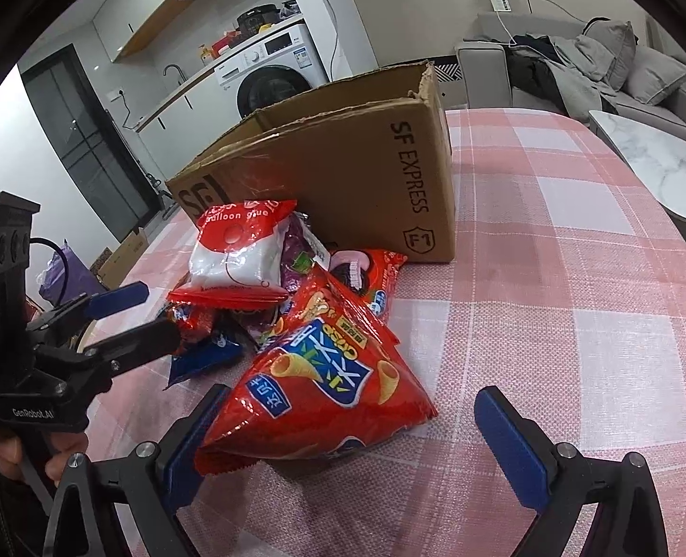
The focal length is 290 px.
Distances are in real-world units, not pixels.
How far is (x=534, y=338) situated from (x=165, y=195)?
3.396m

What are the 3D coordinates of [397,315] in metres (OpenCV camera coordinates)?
(0.035, 0.023, 0.184)

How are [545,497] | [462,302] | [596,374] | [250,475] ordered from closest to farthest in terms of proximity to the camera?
1. [545,497]
2. [596,374]
3. [250,475]
4. [462,302]

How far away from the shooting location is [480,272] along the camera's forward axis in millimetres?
184

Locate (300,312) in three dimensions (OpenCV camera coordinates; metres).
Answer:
(-0.018, 0.014, 0.122)

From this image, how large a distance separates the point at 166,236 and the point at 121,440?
0.394 meters

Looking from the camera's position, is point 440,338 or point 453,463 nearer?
point 453,463

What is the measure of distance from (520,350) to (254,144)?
0.663 ft

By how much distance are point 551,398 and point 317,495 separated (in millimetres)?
133

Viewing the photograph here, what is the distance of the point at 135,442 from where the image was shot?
17.7 centimetres

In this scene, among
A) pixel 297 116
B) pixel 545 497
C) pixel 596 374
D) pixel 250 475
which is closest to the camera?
pixel 545 497

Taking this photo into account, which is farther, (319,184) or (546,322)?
(319,184)

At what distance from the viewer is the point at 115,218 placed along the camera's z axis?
2.253 meters

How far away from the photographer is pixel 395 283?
7.97 inches

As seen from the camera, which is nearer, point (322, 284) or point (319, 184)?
point (322, 284)

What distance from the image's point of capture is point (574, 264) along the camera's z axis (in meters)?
0.160

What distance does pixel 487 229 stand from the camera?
0.210 m

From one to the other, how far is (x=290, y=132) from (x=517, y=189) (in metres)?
0.212

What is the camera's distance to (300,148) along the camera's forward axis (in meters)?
0.162

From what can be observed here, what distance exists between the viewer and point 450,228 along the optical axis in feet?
0.578

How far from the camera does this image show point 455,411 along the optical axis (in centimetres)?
12.9

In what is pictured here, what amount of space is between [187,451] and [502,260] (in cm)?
20.9

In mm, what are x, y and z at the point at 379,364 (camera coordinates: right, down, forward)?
(15, 35, 115)
